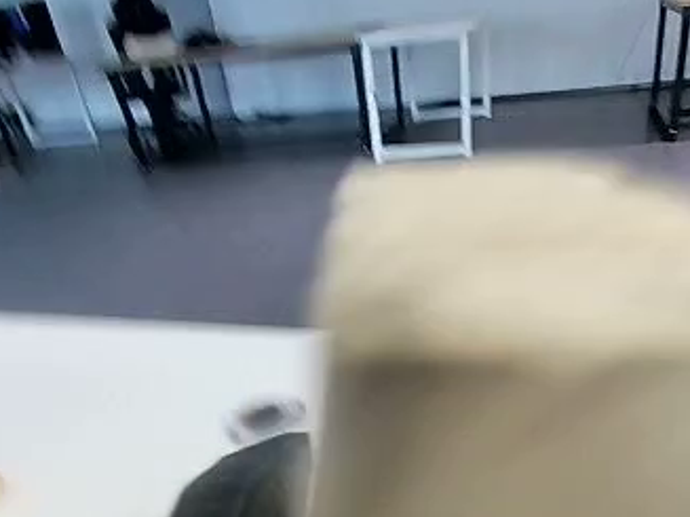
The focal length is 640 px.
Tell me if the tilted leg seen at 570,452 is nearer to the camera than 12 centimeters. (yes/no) yes
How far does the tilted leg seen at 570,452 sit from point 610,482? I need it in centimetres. 0.7 centimeters
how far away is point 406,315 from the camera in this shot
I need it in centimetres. 5.5 centimeters
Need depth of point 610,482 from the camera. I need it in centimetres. 5.2 centimeters
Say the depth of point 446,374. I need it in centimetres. 5.2 centimeters
